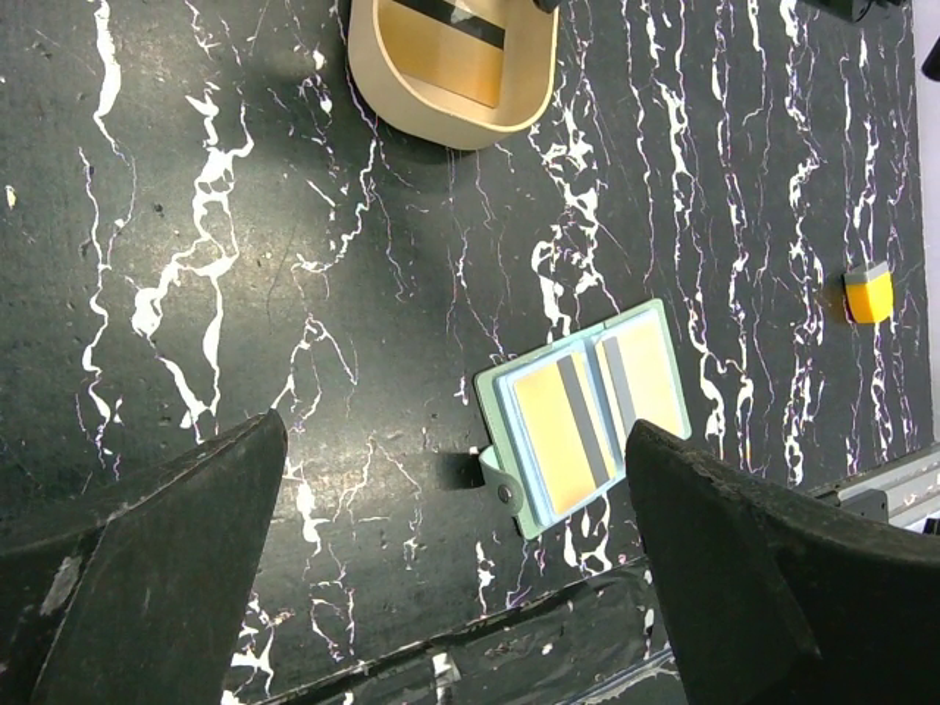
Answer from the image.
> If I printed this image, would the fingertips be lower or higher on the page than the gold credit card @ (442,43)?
The fingertips are lower in the image.
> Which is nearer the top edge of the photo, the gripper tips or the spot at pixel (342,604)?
The gripper tips are nearer the top of the photo than the spot at pixel (342,604).
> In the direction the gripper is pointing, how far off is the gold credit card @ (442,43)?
Still 24.9 centimeters.
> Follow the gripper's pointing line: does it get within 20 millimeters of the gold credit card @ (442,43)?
Yes.
